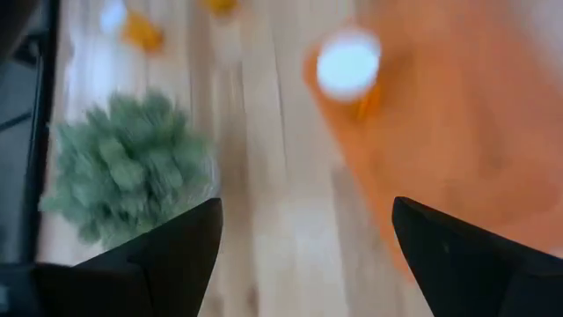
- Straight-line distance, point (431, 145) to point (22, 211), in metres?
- 0.600 metres.
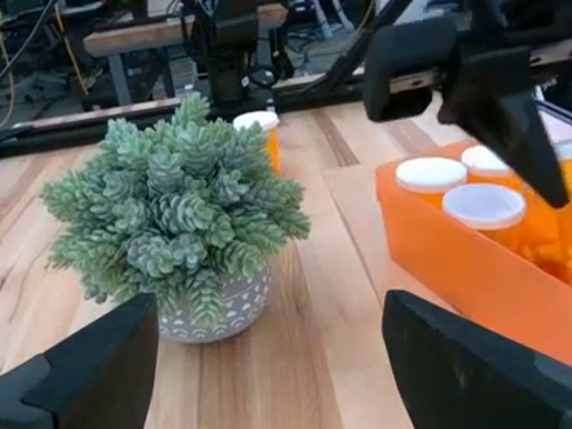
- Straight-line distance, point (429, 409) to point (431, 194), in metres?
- 0.271 metres.
